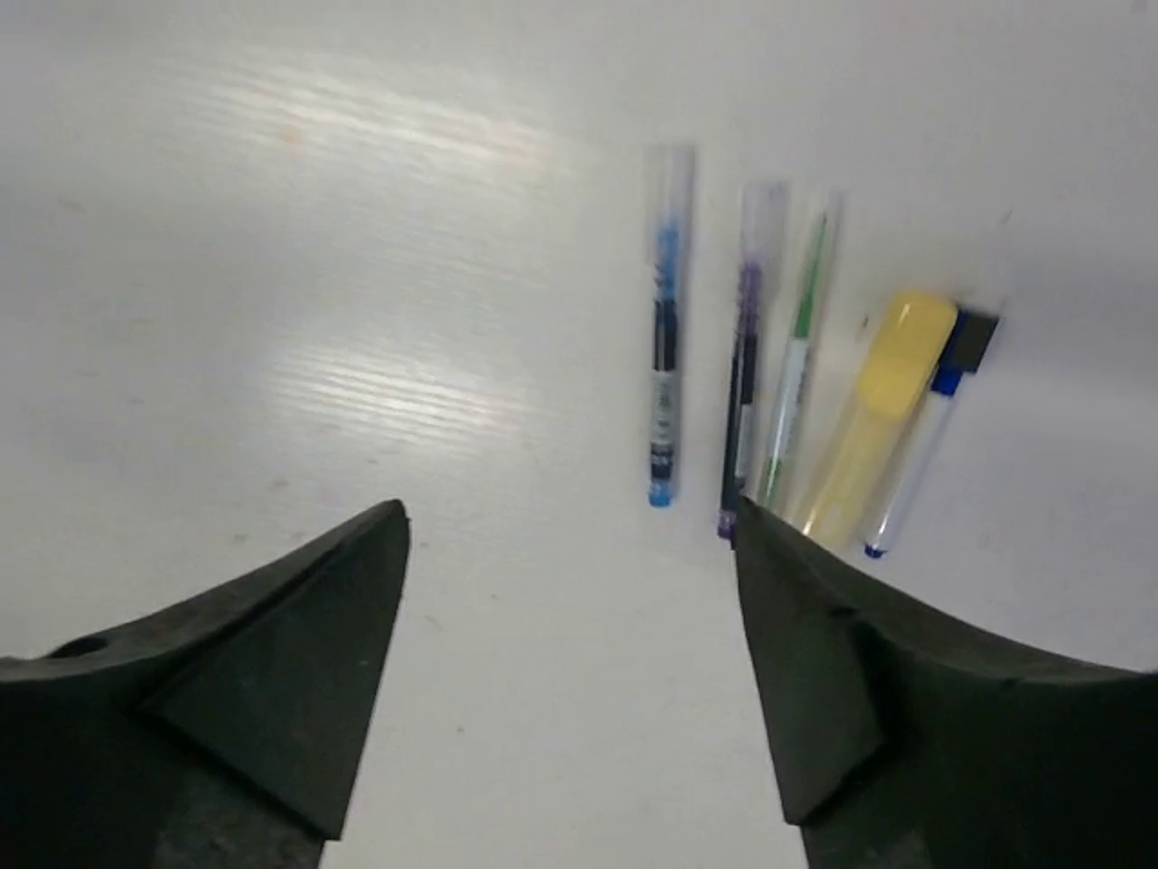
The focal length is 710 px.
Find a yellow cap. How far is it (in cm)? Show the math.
Position in the image: (918, 321)
Edges: (878, 413), (930, 294)
Span in pixels = √((930 - 878)² + (413 - 294)²) = 130 px
Real span ≈ 4.6 cm
Depth = focal length × real span / span in pixels = 710 × 4.6 / 130 = 25.1 cm
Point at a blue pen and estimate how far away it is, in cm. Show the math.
Position in the image: (673, 162)
Edges: (670, 502), (673, 145)
Span in pixels = √((673 - 670)² + (502 - 145)²) = 357 px
Real span ≈ 14.1 cm
Depth = focal length × real span / span in pixels = 710 × 14.1 / 357 = 28.0 cm
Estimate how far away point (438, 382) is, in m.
0.303
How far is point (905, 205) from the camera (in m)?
0.256
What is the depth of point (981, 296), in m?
0.261
